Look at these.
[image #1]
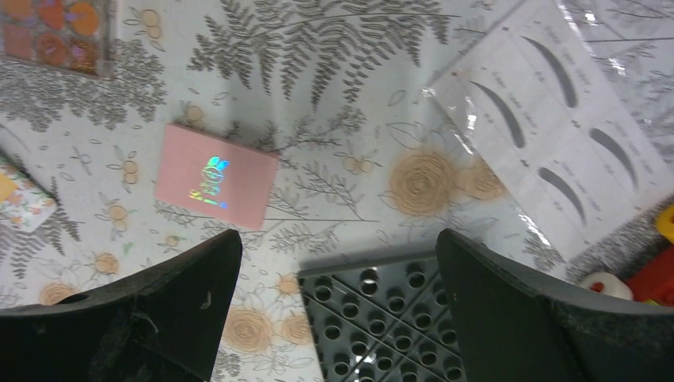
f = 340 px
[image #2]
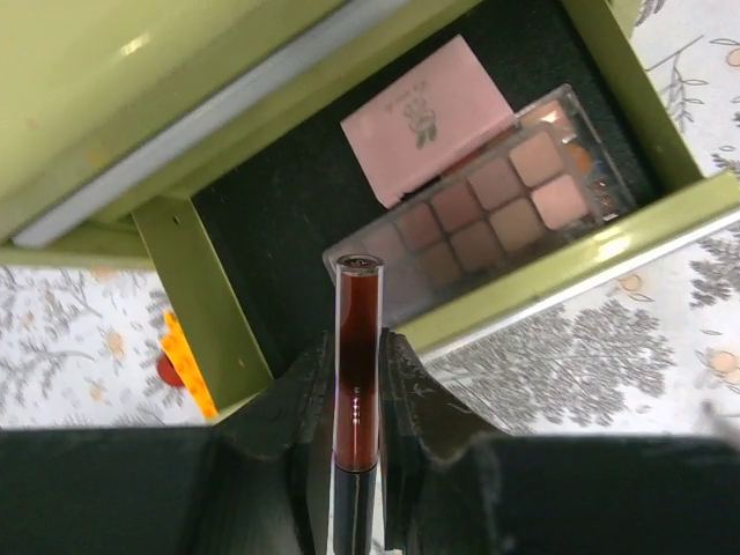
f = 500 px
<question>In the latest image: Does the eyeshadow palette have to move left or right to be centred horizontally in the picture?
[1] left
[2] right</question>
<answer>1</answer>
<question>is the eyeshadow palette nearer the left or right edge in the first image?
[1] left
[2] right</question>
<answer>1</answer>
